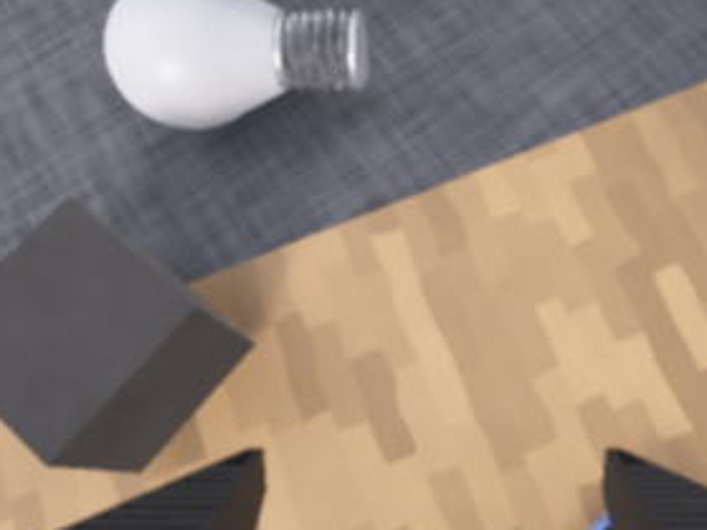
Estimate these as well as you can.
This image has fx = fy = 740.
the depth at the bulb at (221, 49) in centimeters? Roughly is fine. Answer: 23 centimetres
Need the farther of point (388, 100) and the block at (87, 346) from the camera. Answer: point (388, 100)
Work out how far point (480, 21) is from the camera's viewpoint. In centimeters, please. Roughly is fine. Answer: 27 centimetres
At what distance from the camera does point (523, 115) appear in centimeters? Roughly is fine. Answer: 26 centimetres
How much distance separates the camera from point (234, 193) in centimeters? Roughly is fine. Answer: 27 centimetres
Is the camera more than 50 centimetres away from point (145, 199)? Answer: no
